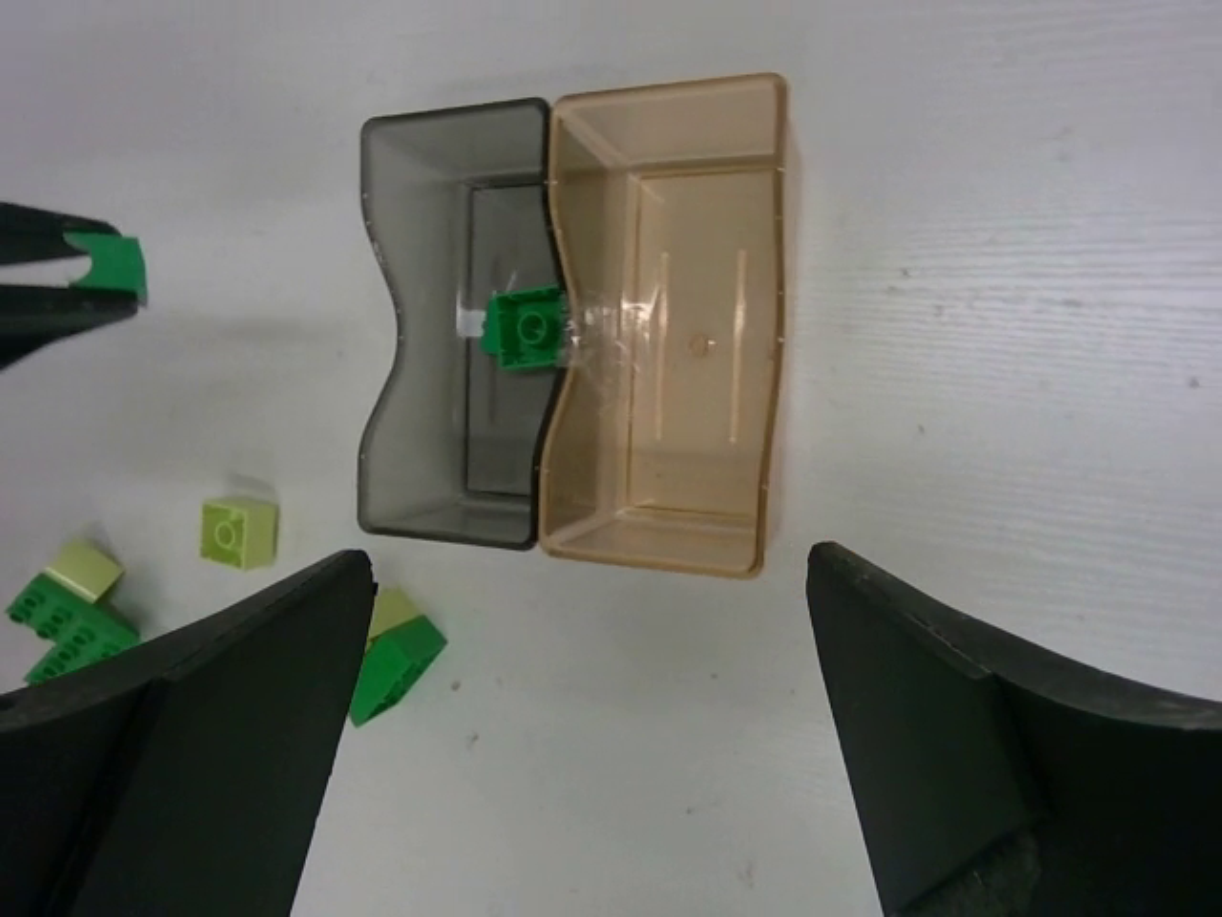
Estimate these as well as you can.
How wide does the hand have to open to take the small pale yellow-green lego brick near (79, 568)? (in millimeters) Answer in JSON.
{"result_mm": 33}
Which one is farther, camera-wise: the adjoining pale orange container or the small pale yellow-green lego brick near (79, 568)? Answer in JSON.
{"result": "small pale yellow-green lego brick"}
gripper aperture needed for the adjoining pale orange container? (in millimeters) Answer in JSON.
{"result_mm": 83}
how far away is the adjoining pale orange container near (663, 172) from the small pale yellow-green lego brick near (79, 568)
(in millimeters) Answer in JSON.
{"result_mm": 392}
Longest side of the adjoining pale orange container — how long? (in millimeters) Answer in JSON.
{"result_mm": 159}
